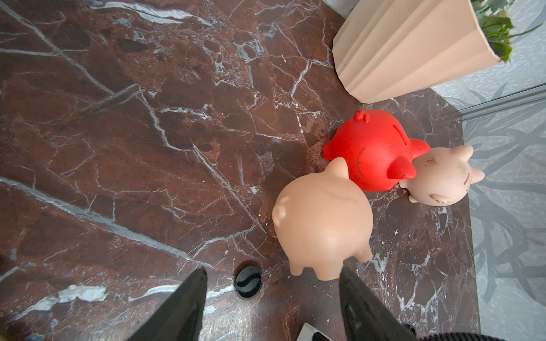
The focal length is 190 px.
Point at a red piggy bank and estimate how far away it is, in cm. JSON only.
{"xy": [372, 142], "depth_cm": 25.4}
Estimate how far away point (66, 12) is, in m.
0.18
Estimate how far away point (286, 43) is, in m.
0.31
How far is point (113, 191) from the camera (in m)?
0.18
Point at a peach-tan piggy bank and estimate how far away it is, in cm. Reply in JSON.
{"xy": [323, 219], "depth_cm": 18.8}
